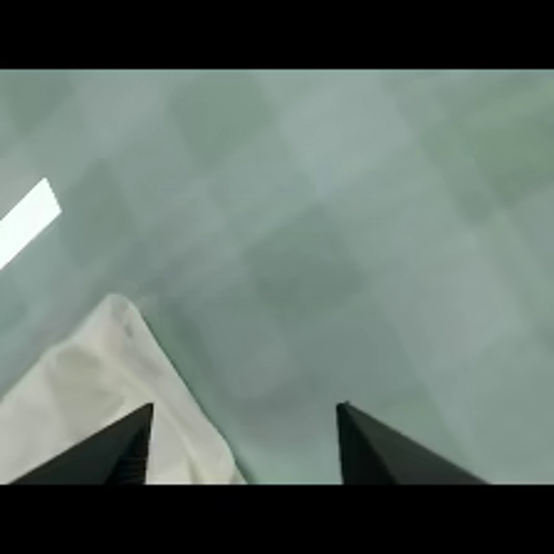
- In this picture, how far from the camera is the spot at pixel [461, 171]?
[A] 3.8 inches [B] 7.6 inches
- B
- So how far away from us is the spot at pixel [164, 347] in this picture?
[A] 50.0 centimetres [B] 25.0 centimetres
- B
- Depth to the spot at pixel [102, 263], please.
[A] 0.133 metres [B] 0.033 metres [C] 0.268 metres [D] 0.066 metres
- C
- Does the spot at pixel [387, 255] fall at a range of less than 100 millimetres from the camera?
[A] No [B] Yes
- A
